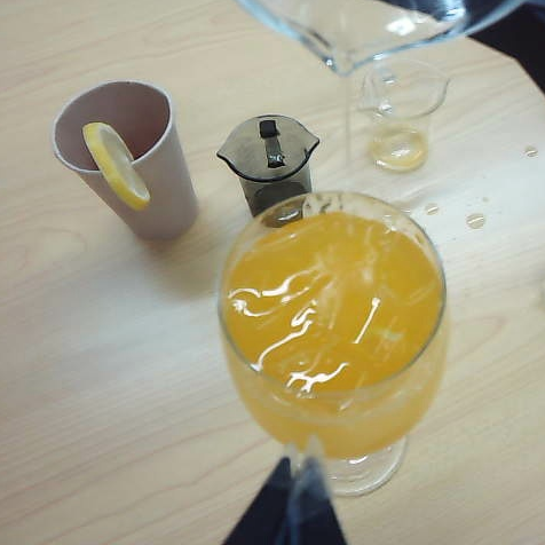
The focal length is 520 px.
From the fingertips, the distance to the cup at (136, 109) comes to thirteen inches.
